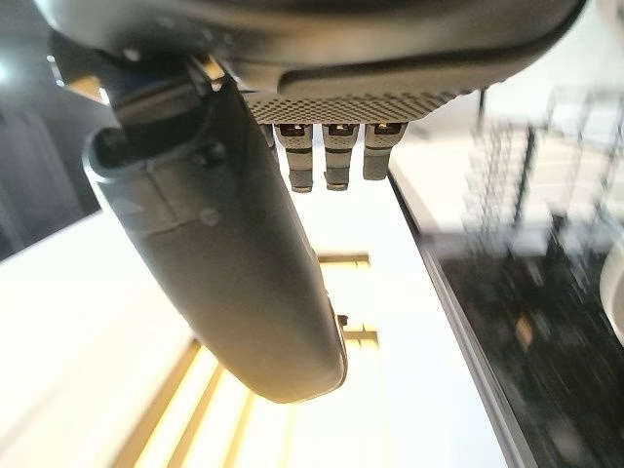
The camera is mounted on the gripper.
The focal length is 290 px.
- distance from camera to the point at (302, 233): 6.9 cm.
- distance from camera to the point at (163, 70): 4.5 cm.
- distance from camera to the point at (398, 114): 8.5 cm.
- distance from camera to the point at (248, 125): 5.3 cm.
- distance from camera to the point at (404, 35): 4.3 cm.
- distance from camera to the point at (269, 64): 5.0 cm.
